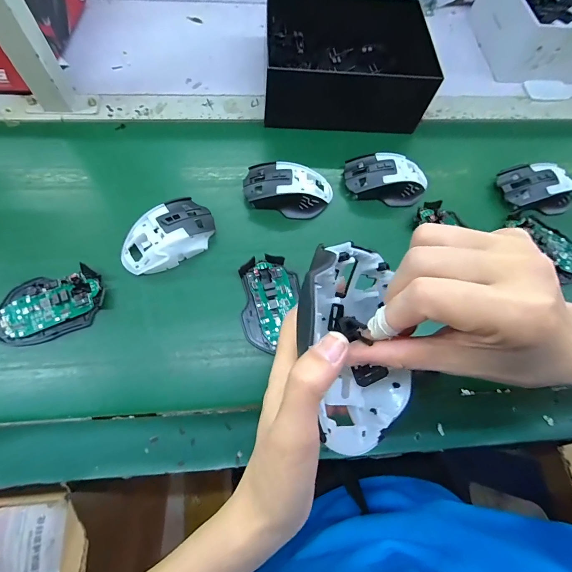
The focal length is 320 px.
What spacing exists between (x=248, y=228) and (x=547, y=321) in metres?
0.34

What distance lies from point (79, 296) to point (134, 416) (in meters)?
0.14

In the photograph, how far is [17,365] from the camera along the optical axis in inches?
12.51

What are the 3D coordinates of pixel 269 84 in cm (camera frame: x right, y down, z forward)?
(-2.3, -26.5, 41.8)

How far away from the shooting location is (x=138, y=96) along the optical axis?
472mm

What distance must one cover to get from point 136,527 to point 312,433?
0.69 metres

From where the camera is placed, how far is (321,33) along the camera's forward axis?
514mm

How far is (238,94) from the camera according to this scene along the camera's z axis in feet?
1.63

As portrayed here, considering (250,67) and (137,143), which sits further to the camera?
(250,67)

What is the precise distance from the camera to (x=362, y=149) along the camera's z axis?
509mm

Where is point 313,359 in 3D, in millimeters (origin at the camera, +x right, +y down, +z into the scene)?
(12, 35, 153)

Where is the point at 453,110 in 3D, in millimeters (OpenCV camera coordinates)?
(261, -277, 520)

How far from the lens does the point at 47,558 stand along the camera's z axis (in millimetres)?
434

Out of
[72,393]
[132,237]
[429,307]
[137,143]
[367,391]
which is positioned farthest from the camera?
[137,143]

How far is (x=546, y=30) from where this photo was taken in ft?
1.61

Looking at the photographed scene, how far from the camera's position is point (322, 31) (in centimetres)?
51.2

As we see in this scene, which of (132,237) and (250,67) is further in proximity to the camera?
(250,67)

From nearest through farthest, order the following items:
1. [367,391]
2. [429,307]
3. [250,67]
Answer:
1. [429,307]
2. [367,391]
3. [250,67]

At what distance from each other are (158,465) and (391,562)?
21.1 centimetres

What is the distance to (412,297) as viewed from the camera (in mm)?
146

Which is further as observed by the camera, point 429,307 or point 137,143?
point 137,143

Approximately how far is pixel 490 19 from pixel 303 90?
415 millimetres

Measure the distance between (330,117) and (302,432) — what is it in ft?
1.45
